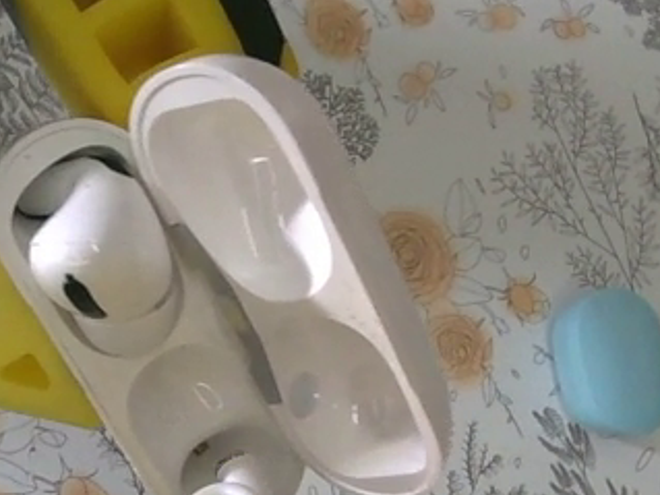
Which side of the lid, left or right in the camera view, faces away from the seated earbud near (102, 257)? right
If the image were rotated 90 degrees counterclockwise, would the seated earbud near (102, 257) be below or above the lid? below
